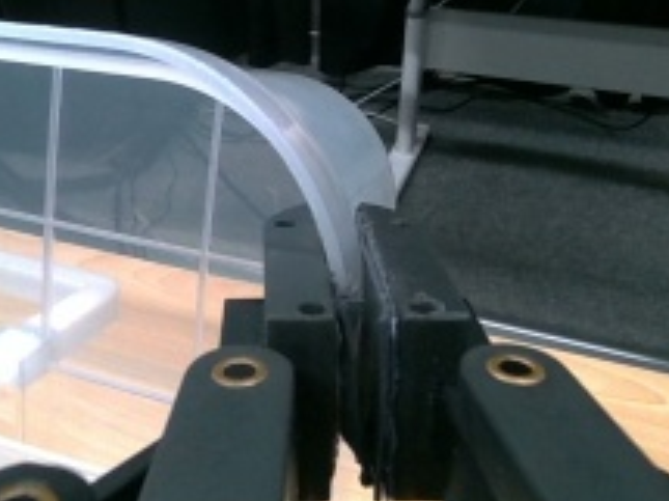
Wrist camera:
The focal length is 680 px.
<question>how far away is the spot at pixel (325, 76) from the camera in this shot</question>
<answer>2.15 m</answer>
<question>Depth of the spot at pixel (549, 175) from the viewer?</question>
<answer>1.72 m</answer>
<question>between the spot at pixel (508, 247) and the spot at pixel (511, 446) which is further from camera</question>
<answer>the spot at pixel (508, 247)</answer>
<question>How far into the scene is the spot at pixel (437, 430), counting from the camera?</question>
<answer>0.08 m</answer>
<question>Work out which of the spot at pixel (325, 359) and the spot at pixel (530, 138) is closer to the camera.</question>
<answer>the spot at pixel (325, 359)</answer>
